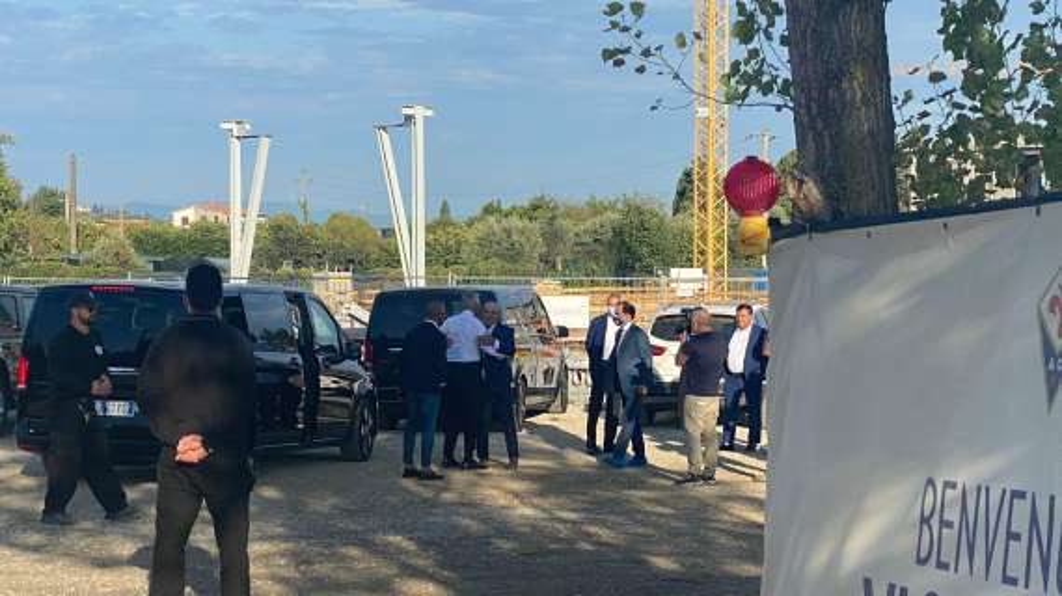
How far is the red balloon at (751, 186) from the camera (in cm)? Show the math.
Edges: (751, 156), (751, 216)
True span ≈ 23.2 cm
Span in pixels = 216 − 156 = 60 px
Focal length ≈ 1510 px
Distance from the camera = focal length × true span / span in pixels = 1510 × 23.2 / 60 = 583.9 cm
